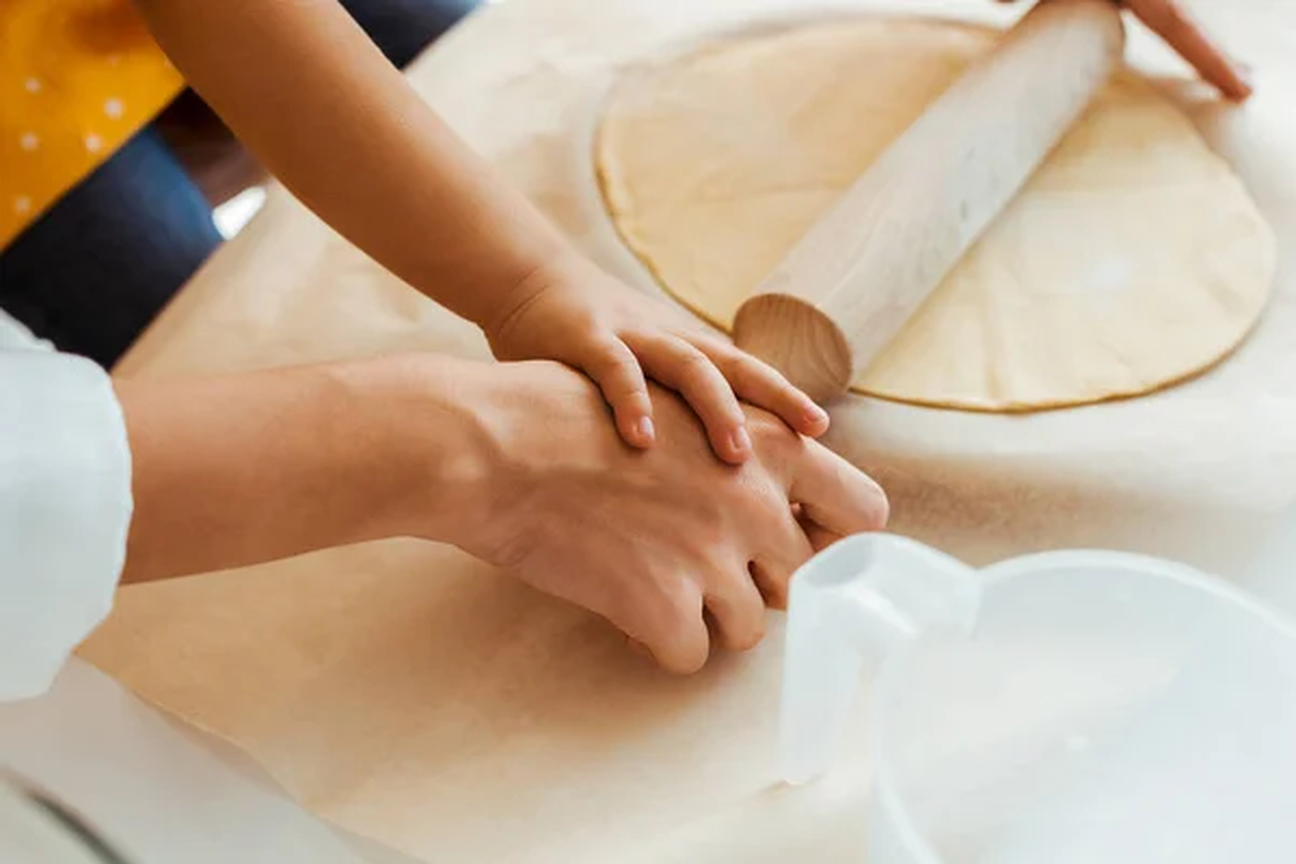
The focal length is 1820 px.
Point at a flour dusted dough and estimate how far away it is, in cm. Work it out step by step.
Pixel: (1031, 279)
Endpoints: (603, 117), (1264, 299)
Apparent size = √((1264 - 603)² + (299 - 117)²) = 686 px
Real size ≈ 26.0 cm
Depth = focal length · real size / apparent size = 1820 · 26.0 / 686 = 69.0 cm
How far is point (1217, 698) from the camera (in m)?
0.461
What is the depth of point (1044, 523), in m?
0.605
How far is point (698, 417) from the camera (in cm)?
55.9
